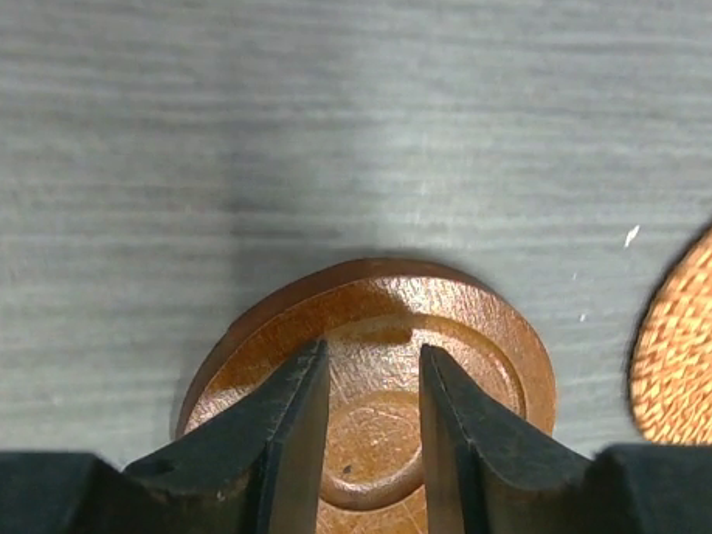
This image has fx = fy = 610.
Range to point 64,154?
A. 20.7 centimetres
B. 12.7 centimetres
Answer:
B. 12.7 centimetres
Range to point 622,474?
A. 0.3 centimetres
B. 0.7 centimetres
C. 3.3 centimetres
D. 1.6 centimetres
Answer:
C. 3.3 centimetres
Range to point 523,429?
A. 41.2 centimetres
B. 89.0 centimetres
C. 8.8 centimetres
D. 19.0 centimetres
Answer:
C. 8.8 centimetres
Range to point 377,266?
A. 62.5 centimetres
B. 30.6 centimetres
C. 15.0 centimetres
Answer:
C. 15.0 centimetres
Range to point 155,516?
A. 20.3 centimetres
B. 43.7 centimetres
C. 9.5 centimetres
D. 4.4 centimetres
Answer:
D. 4.4 centimetres
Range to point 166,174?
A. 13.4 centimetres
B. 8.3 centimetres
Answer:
A. 13.4 centimetres
